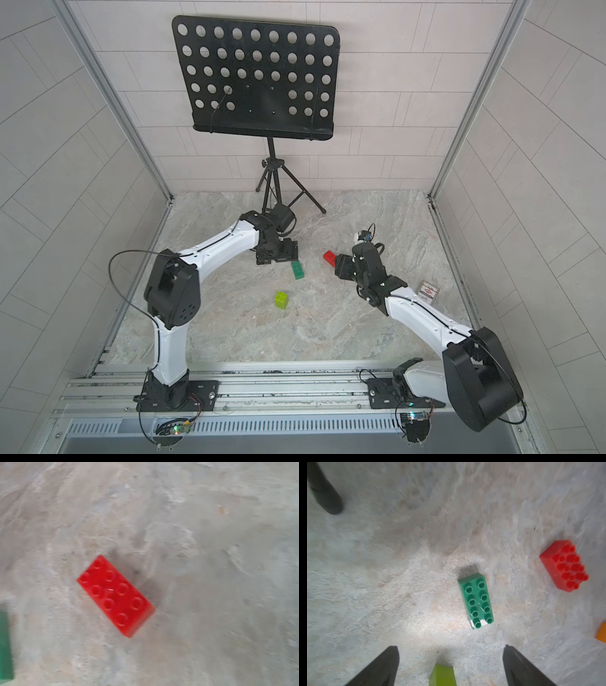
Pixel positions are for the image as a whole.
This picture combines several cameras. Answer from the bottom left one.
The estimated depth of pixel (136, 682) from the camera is 22 centimetres.
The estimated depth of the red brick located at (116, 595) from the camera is 22 centimetres.
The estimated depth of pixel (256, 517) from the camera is 24 centimetres.
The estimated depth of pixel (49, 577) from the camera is 26 centimetres.
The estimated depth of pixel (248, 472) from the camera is 25 centimetres.
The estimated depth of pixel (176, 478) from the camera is 26 centimetres.
